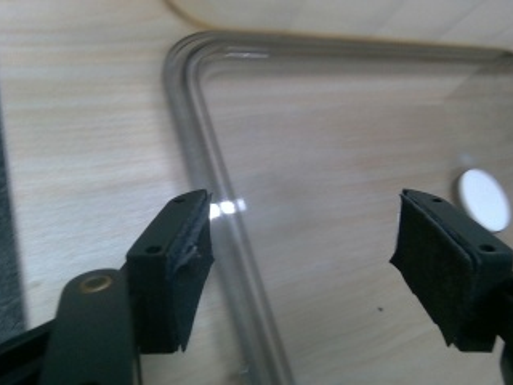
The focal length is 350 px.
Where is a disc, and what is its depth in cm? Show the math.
Location: (484, 198)
Opposite edges: (460, 176), (508, 223)
Size in pixels = sqrt((508 - 460)^2 + (223 - 176)^2) = 67 px
Real size: about 3.6 cm
Distance from the camera = focal length * real size / size in pixels = 350 * 3.6 / 67 = 18.8 cm
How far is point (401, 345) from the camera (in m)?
0.14
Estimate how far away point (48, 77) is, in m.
0.12
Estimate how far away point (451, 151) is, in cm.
19.8
